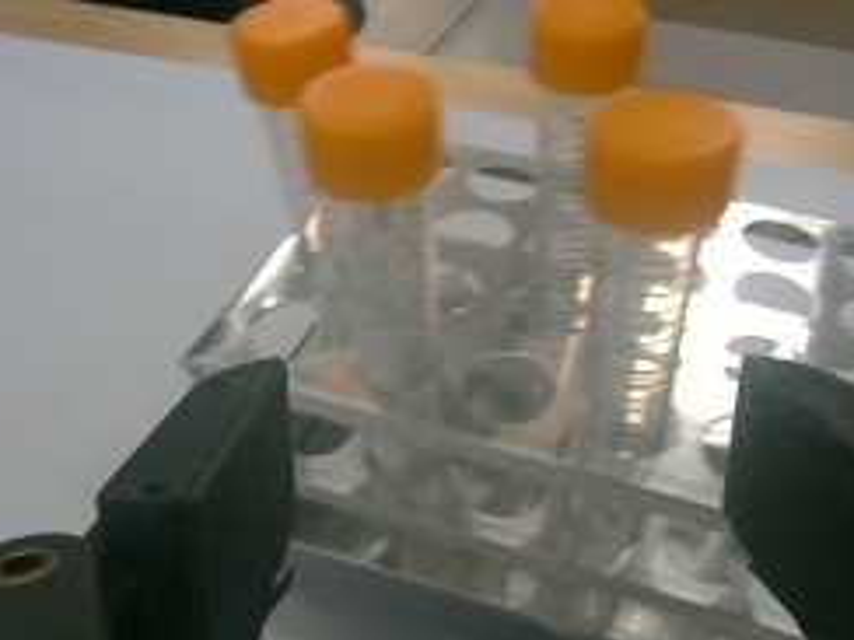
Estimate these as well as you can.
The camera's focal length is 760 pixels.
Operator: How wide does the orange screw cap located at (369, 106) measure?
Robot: approx. 19mm
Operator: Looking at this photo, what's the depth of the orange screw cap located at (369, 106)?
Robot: approx. 105mm
